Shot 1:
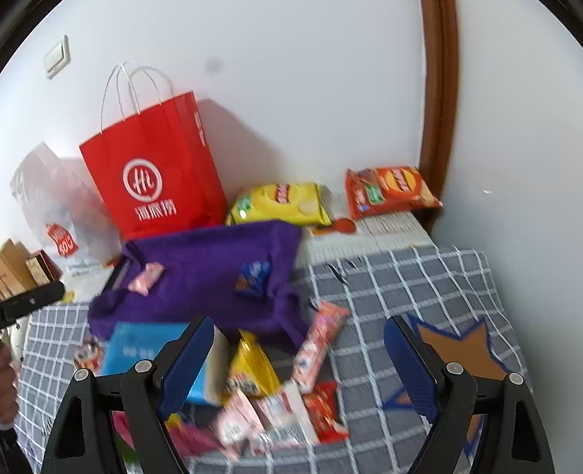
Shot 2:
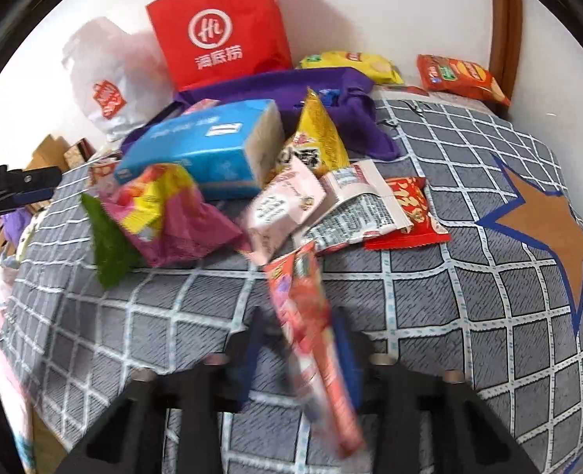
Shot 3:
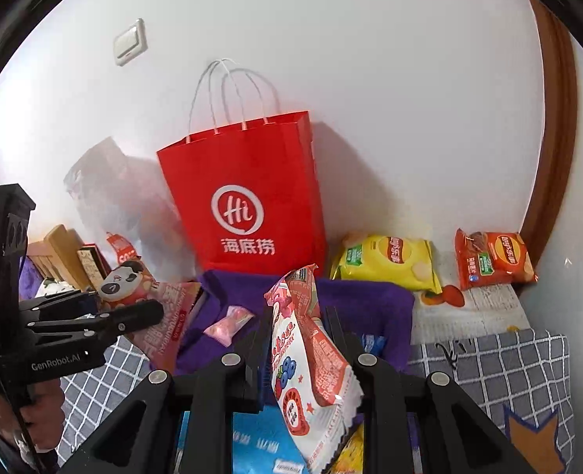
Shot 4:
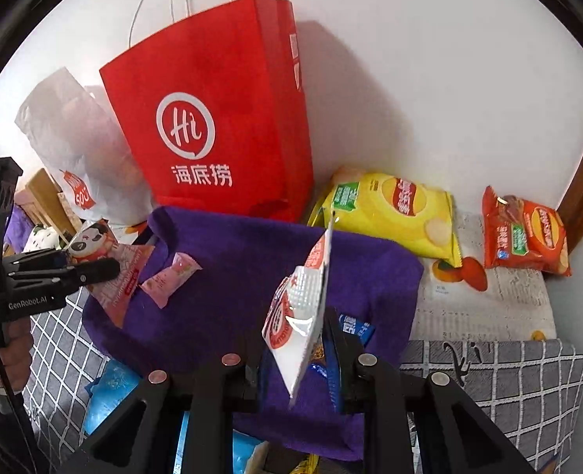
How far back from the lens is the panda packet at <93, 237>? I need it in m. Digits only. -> 0.162
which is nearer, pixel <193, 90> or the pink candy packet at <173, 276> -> pixel <193, 90>
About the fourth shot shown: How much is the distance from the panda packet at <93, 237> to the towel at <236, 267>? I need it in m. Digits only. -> 0.163
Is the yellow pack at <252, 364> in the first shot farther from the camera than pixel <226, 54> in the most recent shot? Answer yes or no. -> yes
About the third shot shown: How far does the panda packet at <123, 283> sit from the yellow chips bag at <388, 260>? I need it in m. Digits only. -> 0.365
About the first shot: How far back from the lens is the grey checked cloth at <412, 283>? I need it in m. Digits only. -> 0.310
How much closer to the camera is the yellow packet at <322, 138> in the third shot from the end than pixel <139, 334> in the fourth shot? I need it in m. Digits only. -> 0.052
